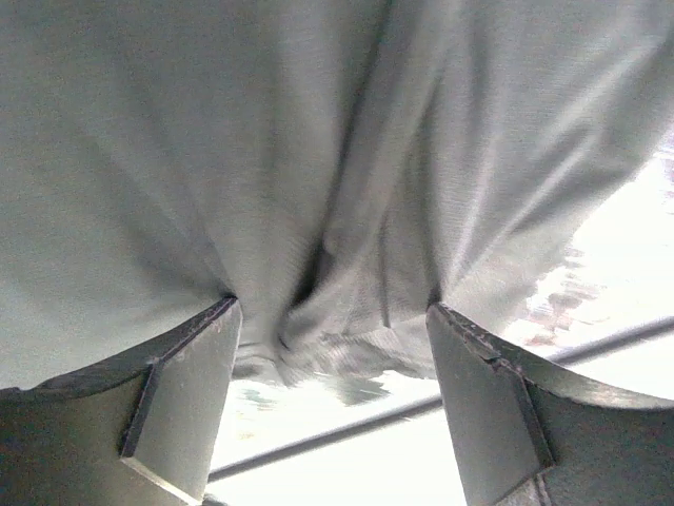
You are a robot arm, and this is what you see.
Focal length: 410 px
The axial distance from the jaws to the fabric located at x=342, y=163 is 19 millimeters.
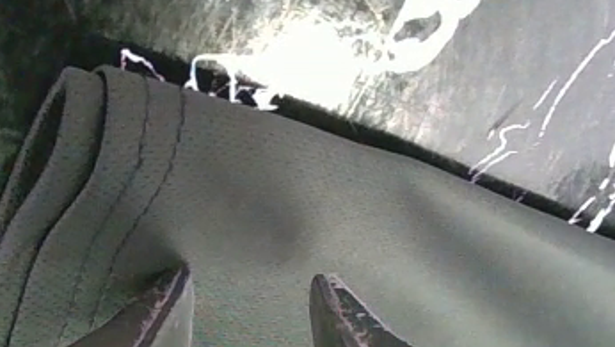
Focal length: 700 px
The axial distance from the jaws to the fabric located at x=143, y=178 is 6 millimeters.
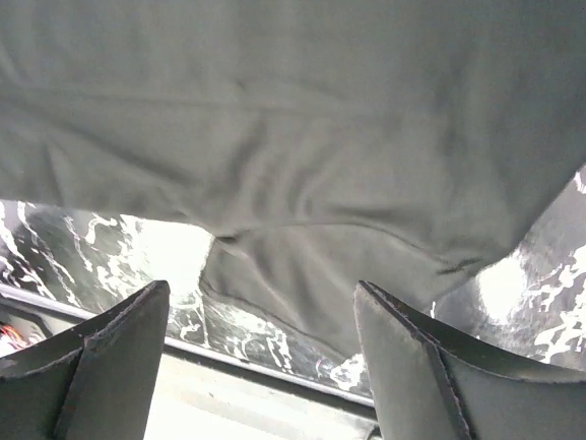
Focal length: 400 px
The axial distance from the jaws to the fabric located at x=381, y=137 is 84 millimeters.
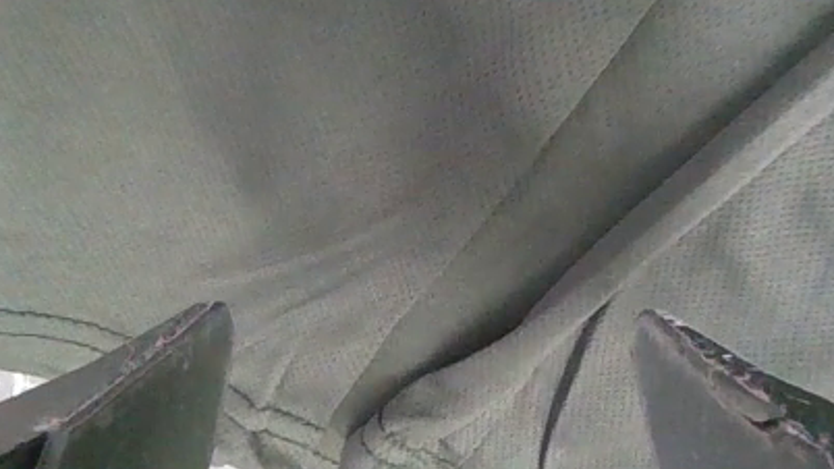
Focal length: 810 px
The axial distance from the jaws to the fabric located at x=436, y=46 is 41 millimeters.
